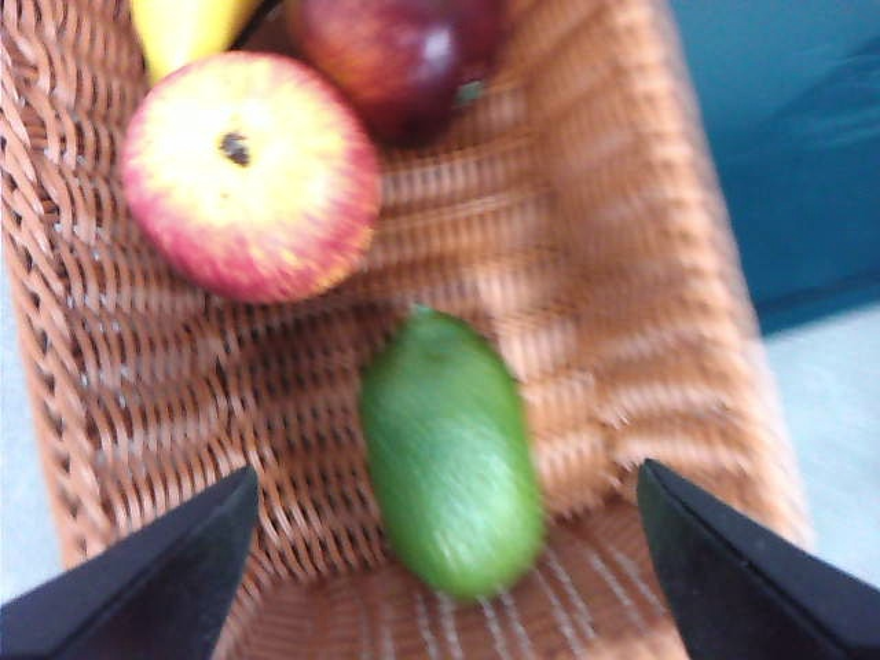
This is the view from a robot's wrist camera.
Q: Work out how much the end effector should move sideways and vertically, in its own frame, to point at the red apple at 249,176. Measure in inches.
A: In the end effector's frame, pointing the fingers straight at the red apple at 249,176 calls for a shift of 2.0 in left and 2.0 in up.
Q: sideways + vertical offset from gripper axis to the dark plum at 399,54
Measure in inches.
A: Move the gripper 0.6 in left and 3.2 in up.
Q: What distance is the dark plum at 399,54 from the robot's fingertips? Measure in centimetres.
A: Distance is 12.4 cm.
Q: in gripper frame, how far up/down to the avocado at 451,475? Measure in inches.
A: The up/down offset of the avocado at 451,475 from the tool axis, in the gripper's frame, is 1.0 in down.
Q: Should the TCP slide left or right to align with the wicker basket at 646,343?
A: Hmm, right.
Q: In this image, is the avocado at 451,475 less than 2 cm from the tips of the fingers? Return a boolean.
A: false
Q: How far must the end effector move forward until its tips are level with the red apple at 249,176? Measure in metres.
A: Roughly 0.058 m ahead of the tips.
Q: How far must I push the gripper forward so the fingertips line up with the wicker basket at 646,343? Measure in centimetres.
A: About 8.3 cm, forward only.
